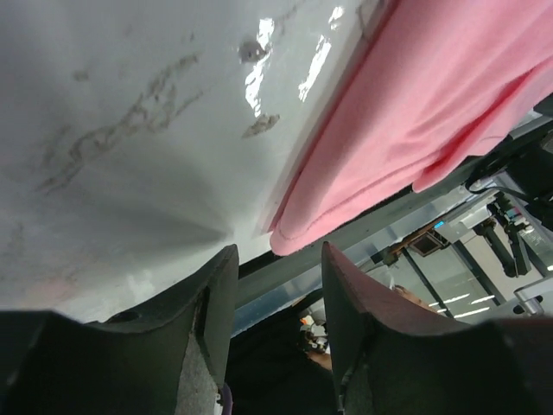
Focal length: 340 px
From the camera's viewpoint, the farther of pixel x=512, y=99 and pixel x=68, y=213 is pixel x=512, y=99.
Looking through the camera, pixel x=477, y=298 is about 372.4 centimetres away.
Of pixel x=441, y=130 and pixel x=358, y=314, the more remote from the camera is pixel x=441, y=130.
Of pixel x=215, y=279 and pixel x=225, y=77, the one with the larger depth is pixel x=215, y=279.
